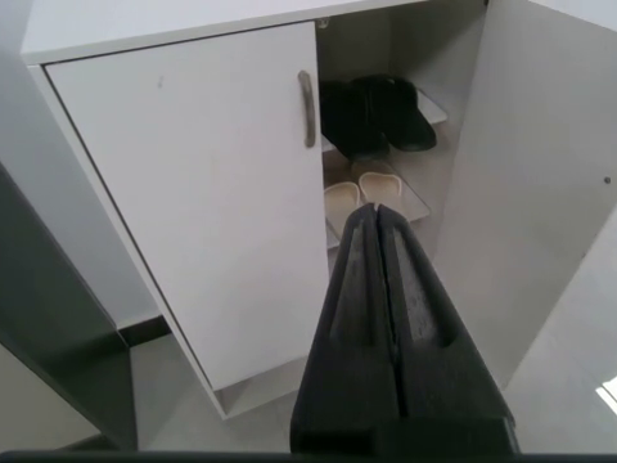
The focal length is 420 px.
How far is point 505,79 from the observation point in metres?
0.563

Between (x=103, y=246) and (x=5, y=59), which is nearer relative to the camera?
(x=5, y=59)

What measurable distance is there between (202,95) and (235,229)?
0.191 metres

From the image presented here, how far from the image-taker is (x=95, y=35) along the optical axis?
367 millimetres

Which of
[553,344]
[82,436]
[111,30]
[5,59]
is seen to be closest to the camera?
[111,30]

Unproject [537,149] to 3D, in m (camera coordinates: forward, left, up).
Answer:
(0.559, -0.313, 0.111)

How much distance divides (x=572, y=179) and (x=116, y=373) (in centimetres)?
93.6

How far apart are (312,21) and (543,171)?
0.373 meters

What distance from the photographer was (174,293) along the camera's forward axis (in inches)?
23.76

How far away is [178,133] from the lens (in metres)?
0.445

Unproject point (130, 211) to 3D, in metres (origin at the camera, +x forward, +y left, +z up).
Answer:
(0.486, 0.195, 0.022)

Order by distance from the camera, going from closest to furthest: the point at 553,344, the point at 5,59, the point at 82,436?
the point at 5,59
the point at 82,436
the point at 553,344

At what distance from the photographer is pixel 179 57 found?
39.4 cm

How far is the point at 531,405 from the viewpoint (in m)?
0.918

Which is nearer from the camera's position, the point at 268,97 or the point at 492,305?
the point at 268,97

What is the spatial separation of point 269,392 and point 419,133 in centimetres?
66.3

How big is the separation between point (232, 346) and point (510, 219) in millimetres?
512

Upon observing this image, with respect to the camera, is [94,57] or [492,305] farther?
[492,305]

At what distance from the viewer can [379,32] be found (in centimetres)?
77.4

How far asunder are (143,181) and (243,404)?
0.651m

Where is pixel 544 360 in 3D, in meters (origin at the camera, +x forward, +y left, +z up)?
(0.983, -0.571, -0.313)

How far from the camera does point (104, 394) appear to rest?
850 mm

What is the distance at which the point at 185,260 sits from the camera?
0.568 metres
